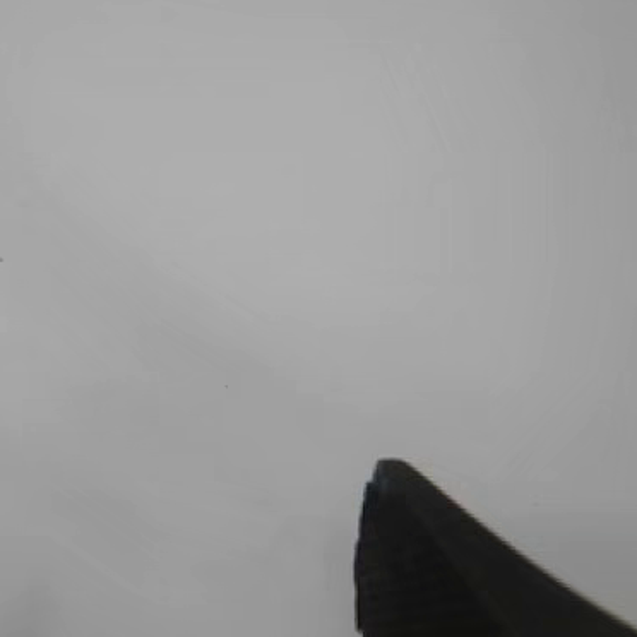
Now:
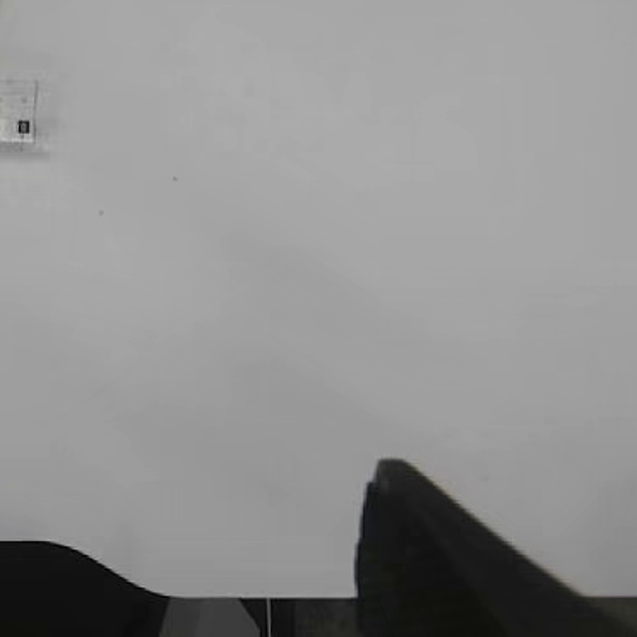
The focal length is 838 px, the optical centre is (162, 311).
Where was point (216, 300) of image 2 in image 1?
[42, 378]
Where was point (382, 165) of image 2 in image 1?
[198, 249]
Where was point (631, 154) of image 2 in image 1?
[413, 243]
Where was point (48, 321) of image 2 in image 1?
out of view
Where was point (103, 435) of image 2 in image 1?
out of view
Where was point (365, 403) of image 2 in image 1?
[187, 476]
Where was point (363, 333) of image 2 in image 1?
[184, 408]
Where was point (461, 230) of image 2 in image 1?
[270, 310]
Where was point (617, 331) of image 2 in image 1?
[408, 402]
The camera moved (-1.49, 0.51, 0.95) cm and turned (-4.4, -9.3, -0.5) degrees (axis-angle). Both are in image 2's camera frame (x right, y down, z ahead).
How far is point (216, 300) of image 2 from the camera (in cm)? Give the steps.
Match in image 1: (42, 378)
Lens distortion: small
Without the rotation = (42, 378) rotated by (4.4, 9.3, 0.5) degrees = (179, 313)
Shift in x = 179 - 216 = -37 px
Pixels from centre = 179 - 162 = 17 px
Depth = (focal length × move right - pixels from centre × move ahead) / shift = (838 × (-1.49) - 17 × 0.95) / (-37) = (-1248.62 - 16.15) / (-37) = -1264.77 / (-37) = 34.2 cm
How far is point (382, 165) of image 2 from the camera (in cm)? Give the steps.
Match in image 1: (198, 249)
Lens distortion: small
Without the rotation = (198, 249) rotated by (4.4, 9.3, 0.5) degrees = (338, 183)
Shift in x = 338 - 382 = -44 px
Pixels from centre = 338 - 162 = 176 px
Depth = (focal length × move right - pixels from centre × move ahead) / shift = (838 × (-1.49) - 176 × 0.95) / (-44) = (-1248.62 - 167.2) / (-44) = -1415.82 / (-44) = 32.2 cm
